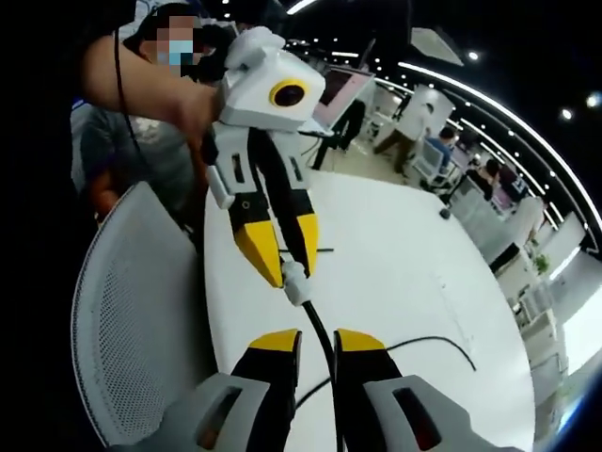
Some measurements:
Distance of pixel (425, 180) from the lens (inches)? Roughly 103.0 inches from the viewpoint.
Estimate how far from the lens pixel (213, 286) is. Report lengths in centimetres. It's 29.7 centimetres away.
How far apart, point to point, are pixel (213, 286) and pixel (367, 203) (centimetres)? They're about 52.9 centimetres apart.
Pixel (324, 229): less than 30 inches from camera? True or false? True.
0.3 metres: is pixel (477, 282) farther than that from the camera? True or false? True.
